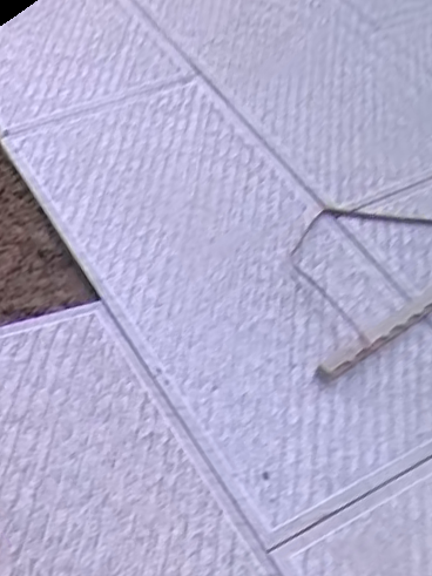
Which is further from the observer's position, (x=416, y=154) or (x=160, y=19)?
(x=160, y=19)

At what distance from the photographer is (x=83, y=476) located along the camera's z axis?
585 mm

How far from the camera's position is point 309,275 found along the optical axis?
77.3cm

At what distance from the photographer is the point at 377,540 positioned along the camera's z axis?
61.2cm

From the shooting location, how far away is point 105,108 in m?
0.91

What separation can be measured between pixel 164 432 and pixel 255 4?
709mm

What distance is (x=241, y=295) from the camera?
0.76 metres

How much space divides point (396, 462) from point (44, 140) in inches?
22.00

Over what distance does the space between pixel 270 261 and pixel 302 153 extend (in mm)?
193

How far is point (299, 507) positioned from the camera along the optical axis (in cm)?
61.4

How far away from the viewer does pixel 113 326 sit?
2.333ft

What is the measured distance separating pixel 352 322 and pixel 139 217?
0.27m

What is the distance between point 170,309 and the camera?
28.75 inches

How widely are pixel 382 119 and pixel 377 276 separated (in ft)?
0.91

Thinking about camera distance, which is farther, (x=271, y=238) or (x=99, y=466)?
(x=271, y=238)

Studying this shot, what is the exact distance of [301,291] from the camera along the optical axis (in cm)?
76.1

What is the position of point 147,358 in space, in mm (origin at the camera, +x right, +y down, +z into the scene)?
(-70, 72, 693)

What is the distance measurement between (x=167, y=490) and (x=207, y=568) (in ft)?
0.25

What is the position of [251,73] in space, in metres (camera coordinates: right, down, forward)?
(0.046, -0.289, 0.980)

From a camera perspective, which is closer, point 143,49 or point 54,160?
point 54,160

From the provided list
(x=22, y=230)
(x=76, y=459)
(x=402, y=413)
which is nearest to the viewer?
(x=76, y=459)

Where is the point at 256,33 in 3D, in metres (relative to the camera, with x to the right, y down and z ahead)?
(0.055, -0.358, 1.033)

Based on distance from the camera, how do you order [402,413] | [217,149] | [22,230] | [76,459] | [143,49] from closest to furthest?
1. [76,459]
2. [402,413]
3. [22,230]
4. [217,149]
5. [143,49]
